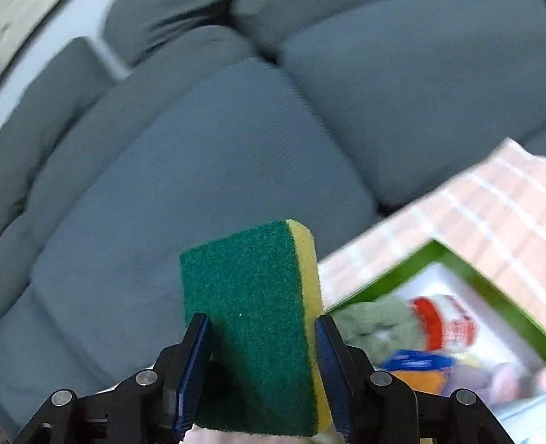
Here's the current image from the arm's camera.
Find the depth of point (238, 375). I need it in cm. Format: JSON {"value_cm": 11.0}
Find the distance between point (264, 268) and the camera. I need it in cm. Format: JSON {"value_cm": 12.5}
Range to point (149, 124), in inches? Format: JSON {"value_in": 19.1}
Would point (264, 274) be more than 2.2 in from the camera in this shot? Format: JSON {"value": true}
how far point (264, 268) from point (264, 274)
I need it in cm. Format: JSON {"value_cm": 0.3}
